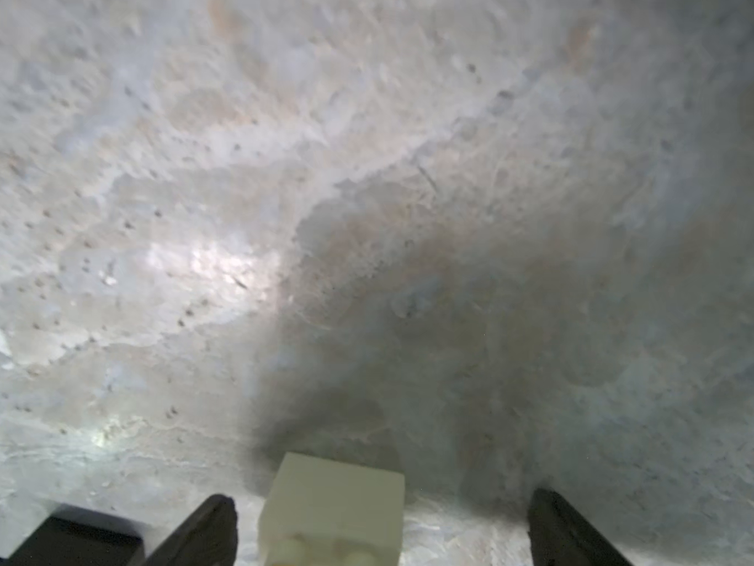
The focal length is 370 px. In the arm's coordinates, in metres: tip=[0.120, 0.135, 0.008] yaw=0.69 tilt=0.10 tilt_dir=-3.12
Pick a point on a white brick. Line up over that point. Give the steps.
White brick: at (333, 542)
Where the gripper would land: (378, 513)
Gap right in the image ≈ -0.009 m
Gap up in the image ≈ 0.008 m, ignoring height (the point only appears below the landing spot because of the viewpoint)
Image right, in the arm's axes = (cos(yaw), sin(yaw)) = (cos(0.69), sin(0.69)) = (0.771, 0.637)
Image up, in the arm's axes = (-sin(yaw), cos(yaw)) = (-0.637, 0.771)
Move = gap right × image right + gap up × image up = -0.009 × (0.771, 0.637) + 0.008 × (-0.637, 0.771) = (-0.012, 0.000) m
Target = tip + move = (0.120, 0.135) + (-0.012, 0.000) = (0.108, 0.135) m
Distance to move = √((-0.012)² + 0.000²) = 0.012 m
Lined up before the move (within 0.02 m)? 0.012 < 0.02, so yes
